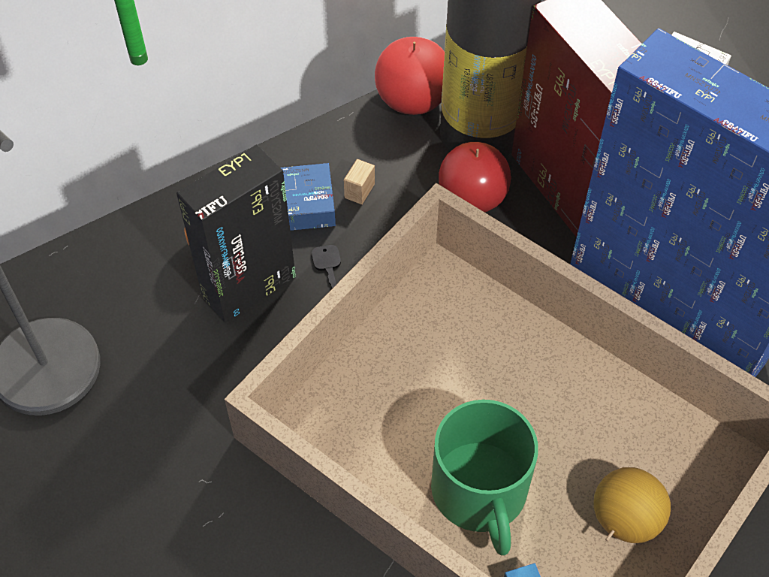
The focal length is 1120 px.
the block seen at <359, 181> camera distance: 1142 mm
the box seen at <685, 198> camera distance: 897 mm
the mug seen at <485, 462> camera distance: 998 mm
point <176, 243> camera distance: 1139 mm
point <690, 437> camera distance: 1016 mm
